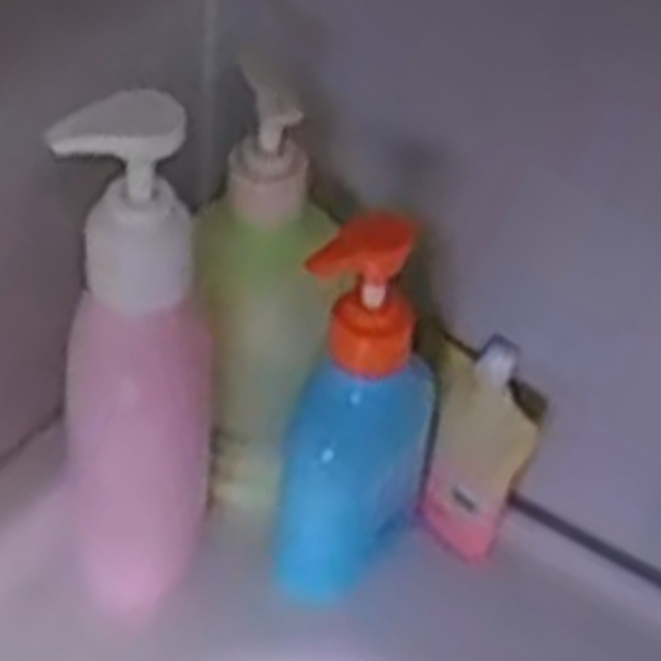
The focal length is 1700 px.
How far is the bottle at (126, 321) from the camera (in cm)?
62.2
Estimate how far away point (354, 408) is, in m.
0.625
